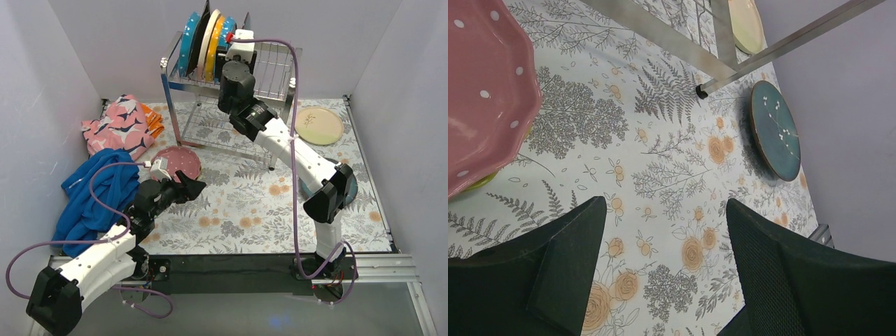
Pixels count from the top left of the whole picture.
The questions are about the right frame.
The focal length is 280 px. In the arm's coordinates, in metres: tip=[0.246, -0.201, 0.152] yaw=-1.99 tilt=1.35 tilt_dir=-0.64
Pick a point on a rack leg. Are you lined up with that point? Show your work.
Rack leg: at (728, 67)
Spot straight below the gripper: (555, 231)
Gap right in the picture ≈ 0.159 m
Gap up in the picture ≈ 0.226 m
Picture right, in the arm's axes = (cos(yaw), sin(yaw)) = (cos(-1.99), sin(-1.99)) = (-0.407, -0.913)
Picture up, in the arm's axes = (-sin(yaw), cos(yaw)) = (0.913, -0.407)
Move = gap right × picture right + gap up × picture up = 0.159 × (-0.407, -0.913) + 0.226 × (0.913, -0.407) = (0.142, -0.237) m
New position = tip + move = (0.246, -0.201) + (0.142, -0.237) = (0.388, -0.438) m
Length of the move = √(0.142² + (-0.237)²) = 0.276 m
Lined up (within 0.02 m)? 0.276 ≥ 0.02, so no
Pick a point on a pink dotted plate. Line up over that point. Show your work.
Pink dotted plate: at (483, 90)
Spot straight below the gripper: (555, 231)
Gap right in the picture ≈ -0.082 m
Gap up in the picture ≈ 0.085 m
Picture right, in the arm's axes = (cos(yaw), sin(yaw)) = (cos(-1.99), sin(-1.99)) = (-0.407, -0.913)
Picture up, in the arm's axes = (-sin(yaw), cos(yaw)) = (0.913, -0.407)
Move = gap right × picture right + gap up × picture up = -0.082 × (-0.407, -0.913) + 0.085 × (0.913, -0.407) = (0.111, 0.040) m
New position = tip + move = (0.246, -0.201) + (0.111, 0.040) = (0.357, -0.161) m
Length of the move = √(0.111² + 0.040²) = 0.118 m
Lined up before the move (within 0.02 m)? 0.118 ≥ 0.02, so no
